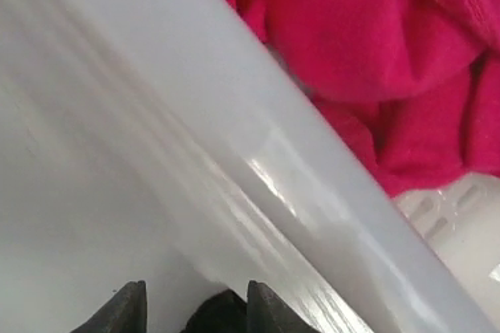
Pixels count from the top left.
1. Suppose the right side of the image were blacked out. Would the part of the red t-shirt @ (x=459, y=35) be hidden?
yes
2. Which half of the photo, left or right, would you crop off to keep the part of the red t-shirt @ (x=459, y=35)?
left
